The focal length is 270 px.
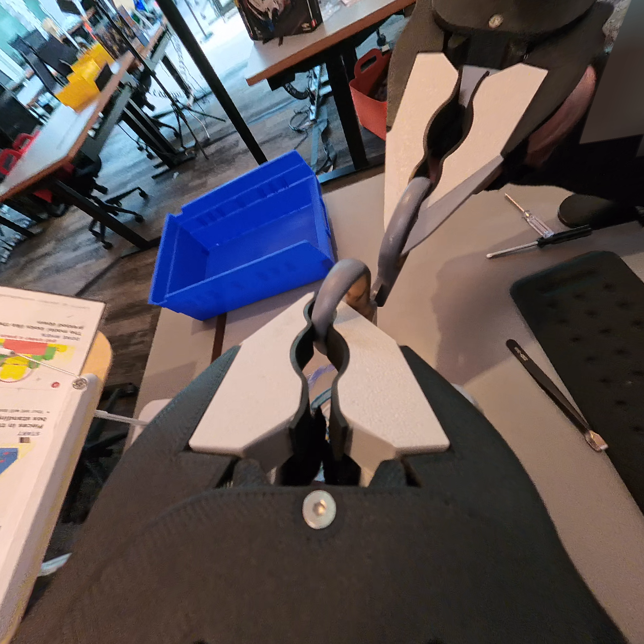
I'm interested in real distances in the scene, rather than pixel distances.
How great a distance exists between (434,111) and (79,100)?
108.13 inches

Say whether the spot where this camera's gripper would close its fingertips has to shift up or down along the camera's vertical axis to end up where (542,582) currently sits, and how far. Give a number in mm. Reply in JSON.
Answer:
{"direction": "down", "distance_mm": 55}

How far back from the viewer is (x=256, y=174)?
1.573 feet

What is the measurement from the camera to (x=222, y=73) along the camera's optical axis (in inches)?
128.33

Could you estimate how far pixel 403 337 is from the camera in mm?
358

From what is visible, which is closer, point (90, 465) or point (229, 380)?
point (229, 380)

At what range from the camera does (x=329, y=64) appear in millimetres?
1185

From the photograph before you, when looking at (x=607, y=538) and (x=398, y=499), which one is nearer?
(x=398, y=499)

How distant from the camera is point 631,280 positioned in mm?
270

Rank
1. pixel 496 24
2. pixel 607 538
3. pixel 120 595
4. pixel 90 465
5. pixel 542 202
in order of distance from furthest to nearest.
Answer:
pixel 90 465 > pixel 542 202 > pixel 607 538 > pixel 496 24 > pixel 120 595

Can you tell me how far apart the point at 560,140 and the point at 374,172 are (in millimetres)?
1643

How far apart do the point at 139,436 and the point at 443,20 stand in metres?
0.219

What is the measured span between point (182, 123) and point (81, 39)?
0.959 m

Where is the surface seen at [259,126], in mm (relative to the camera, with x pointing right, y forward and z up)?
(-548, 2381, 1719)

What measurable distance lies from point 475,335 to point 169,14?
1375mm

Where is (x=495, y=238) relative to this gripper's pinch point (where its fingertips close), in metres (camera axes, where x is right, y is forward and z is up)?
(0.235, 0.215, 0.098)

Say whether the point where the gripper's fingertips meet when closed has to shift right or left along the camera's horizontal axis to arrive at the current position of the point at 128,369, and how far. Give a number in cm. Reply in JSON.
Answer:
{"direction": "left", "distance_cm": 122.3}

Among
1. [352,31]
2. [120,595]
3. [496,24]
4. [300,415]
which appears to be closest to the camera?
[120,595]

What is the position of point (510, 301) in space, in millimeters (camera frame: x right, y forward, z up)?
(228, 327, 25)

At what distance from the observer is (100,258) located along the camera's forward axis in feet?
8.181

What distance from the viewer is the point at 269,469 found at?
0.073 metres

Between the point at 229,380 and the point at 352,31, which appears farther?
the point at 352,31

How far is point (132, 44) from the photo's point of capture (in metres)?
2.088

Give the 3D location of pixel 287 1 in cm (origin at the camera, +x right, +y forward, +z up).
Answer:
(-13.8, 109.1, 129.3)

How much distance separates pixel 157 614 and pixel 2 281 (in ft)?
16.100

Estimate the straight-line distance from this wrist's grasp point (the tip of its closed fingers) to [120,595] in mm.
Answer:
128

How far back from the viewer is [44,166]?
5.046 ft
